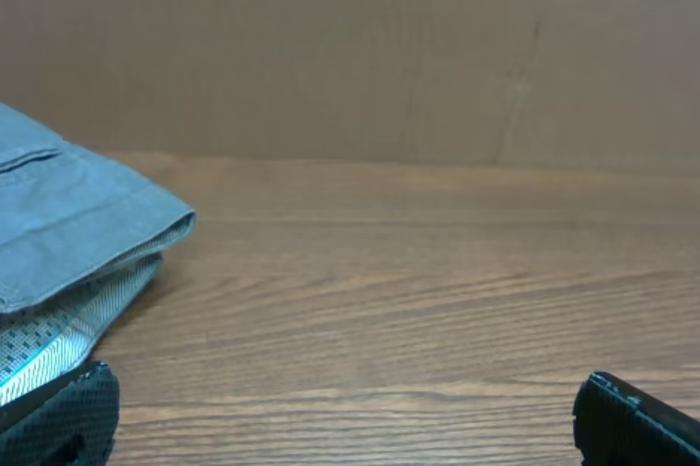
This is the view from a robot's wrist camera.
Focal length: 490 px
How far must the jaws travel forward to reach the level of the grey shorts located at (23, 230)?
6.5 inches
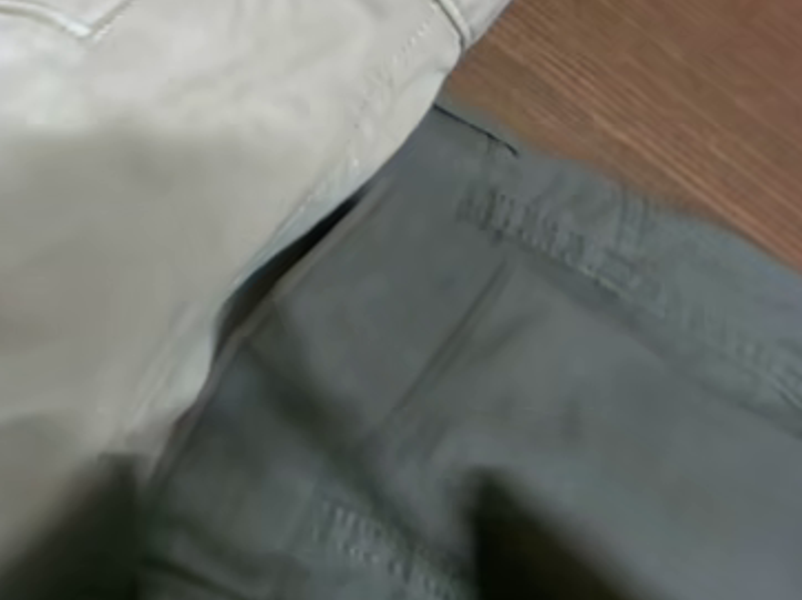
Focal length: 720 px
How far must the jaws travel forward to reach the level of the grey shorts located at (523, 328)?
4.8 inches
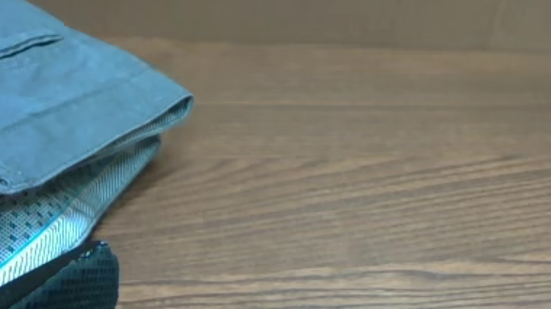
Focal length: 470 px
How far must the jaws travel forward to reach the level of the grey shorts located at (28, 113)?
6.6 inches
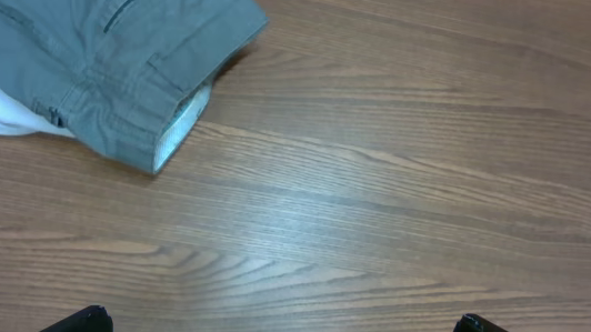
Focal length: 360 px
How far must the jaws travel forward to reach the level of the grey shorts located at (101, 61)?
12.1 inches
